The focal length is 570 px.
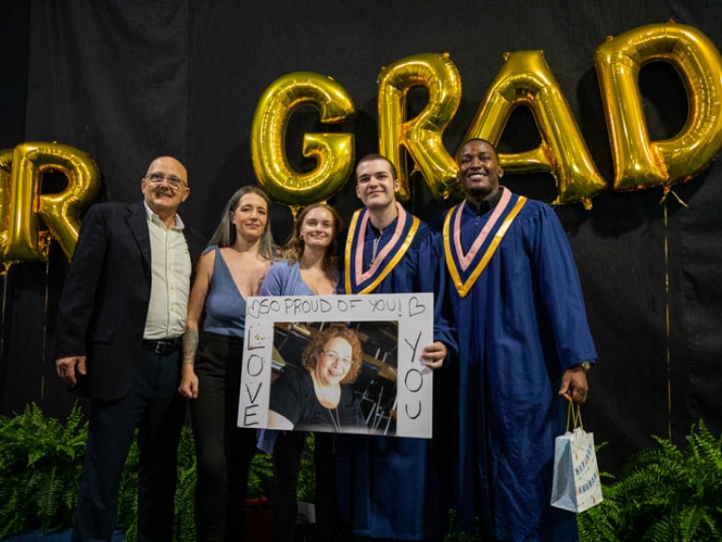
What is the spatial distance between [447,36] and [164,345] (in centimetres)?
242

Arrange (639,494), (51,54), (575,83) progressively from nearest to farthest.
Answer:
1. (639,494)
2. (575,83)
3. (51,54)

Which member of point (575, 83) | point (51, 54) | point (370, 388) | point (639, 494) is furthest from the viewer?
point (51, 54)

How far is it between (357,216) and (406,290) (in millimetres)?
429

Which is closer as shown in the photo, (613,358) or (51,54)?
(613,358)

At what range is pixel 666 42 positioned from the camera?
2938 mm

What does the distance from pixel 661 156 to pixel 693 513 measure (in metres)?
1.68

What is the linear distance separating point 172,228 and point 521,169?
5.99 feet

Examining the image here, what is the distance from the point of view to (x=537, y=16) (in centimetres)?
334

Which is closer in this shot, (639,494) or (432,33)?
(639,494)

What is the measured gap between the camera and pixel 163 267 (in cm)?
247

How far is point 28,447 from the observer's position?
10.9 ft

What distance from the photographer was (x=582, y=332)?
6.78ft

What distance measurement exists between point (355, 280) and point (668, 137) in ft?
6.59

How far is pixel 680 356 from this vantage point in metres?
3.05

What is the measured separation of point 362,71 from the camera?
354 cm

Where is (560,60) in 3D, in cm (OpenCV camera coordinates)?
(114, -120, 329)

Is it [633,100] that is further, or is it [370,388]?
[633,100]

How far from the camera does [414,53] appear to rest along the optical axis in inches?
137

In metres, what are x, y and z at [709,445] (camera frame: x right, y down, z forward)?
(1.58, 0.79, 2.61)

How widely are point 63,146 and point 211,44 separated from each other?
118cm

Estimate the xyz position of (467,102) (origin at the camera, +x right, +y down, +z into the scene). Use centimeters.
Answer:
(63, -99, 337)

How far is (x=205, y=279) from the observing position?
2.56 metres
